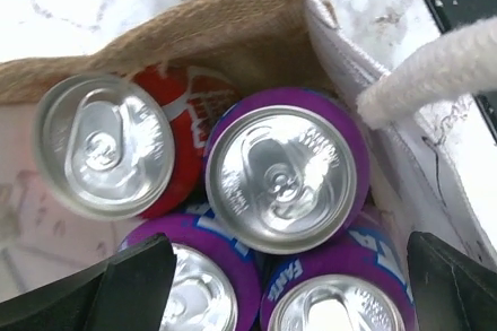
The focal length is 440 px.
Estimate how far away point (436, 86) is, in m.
0.079
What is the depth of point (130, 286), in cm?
11.4
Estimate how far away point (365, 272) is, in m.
0.170
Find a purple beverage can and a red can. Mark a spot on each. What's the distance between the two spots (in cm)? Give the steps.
Purple beverage can: pixel (288, 159), depth ~ 15.8 cm
Red can: pixel (192, 96), depth ~ 17.2 cm
Gap across the image ~ 4.6 cm
Depth gap = 17.2 - 15.8 = 1.4 cm
Total distance = sqrt(gap across the image**2 + depth gap**2) = sqrt(4.6**2 + 1.4**2) = 4.8 cm
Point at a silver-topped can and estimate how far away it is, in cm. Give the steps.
Position in the image: (102, 133)
Edges: (33, 147), (174, 147)
Span in pixels = 174 - 33 = 141 px
Physical span ~ 5.3 cm
Distance = focal length * physical span / span in pixels = 440 * 5.3 / 141 = 16.5 cm
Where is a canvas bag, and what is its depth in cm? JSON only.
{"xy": [245, 29], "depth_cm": 14.5}
